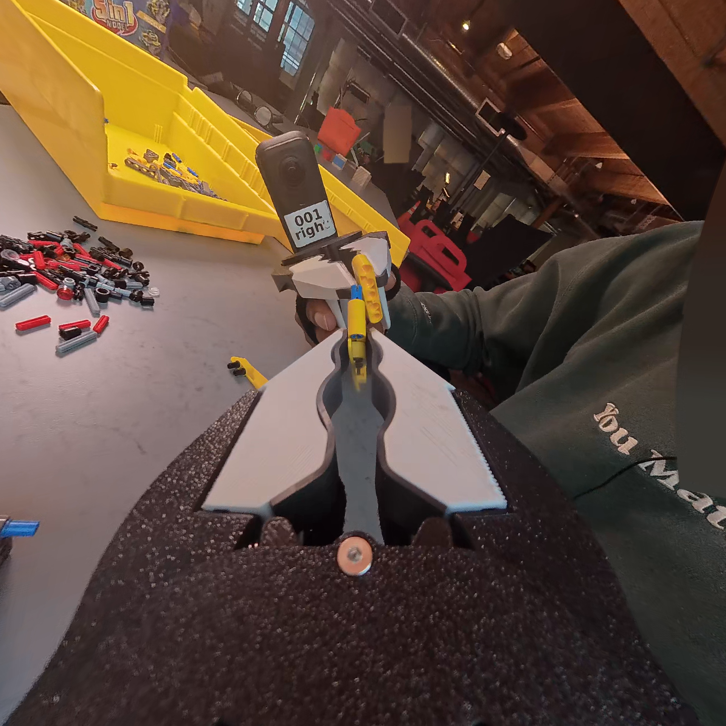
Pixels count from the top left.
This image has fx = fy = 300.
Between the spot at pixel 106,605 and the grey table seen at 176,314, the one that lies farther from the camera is the grey table seen at 176,314.
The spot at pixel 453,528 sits 6cm from the camera.
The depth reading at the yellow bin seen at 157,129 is 47cm.
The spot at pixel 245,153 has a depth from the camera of 43cm.
